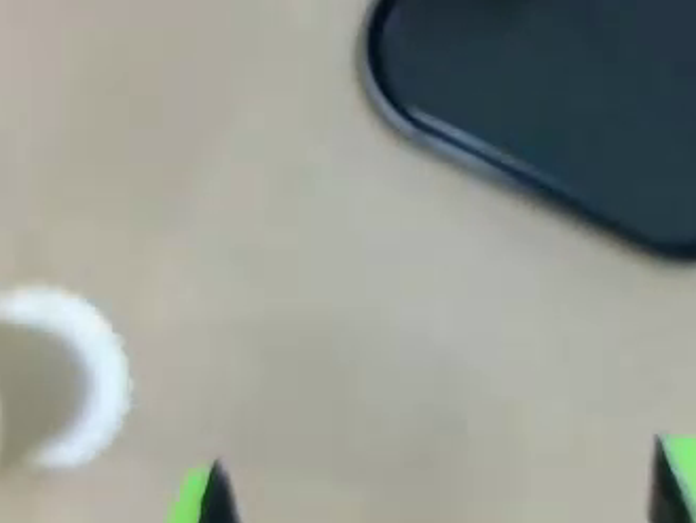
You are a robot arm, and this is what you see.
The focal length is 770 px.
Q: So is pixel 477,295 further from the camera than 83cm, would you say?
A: no
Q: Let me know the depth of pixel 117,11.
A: 42.8cm
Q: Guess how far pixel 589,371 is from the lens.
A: 42.2cm
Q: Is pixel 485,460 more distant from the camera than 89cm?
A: no
